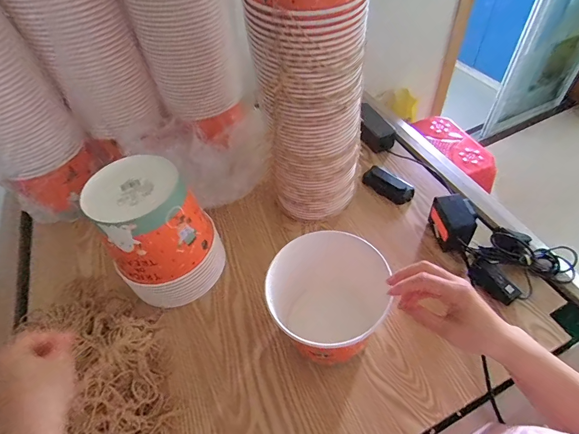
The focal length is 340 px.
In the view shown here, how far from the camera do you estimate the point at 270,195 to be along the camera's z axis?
2.328 feet

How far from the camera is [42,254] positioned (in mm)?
667

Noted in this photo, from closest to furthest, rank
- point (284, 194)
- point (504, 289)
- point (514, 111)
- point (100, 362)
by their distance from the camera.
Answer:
point (100, 362) → point (504, 289) → point (284, 194) → point (514, 111)

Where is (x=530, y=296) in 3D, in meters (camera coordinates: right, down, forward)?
(0.384, 0.126, 0.529)

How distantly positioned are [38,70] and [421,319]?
2.209ft

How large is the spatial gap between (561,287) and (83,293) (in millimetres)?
796

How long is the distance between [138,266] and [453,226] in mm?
496

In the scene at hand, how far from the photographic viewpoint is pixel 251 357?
521 mm

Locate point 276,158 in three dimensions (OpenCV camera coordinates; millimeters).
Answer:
(-20, -99, 582)

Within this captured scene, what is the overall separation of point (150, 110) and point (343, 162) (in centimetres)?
38.0

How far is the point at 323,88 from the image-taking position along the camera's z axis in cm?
45.5

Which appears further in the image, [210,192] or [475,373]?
[210,192]

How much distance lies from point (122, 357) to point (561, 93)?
7.864 ft

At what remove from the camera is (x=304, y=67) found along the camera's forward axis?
43.3 centimetres

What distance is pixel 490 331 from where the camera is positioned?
34.8 centimetres

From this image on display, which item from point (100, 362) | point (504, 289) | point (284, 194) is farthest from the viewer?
point (284, 194)

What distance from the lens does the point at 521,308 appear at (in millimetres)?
520

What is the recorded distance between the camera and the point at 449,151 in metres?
1.047

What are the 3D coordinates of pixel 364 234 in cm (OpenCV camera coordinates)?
(14.3, 3.3, 64.6)

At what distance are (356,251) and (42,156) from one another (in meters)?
0.550

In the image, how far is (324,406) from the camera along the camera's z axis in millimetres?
470

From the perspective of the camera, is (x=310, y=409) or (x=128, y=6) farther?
(x=128, y=6)

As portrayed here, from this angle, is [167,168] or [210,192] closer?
[167,168]
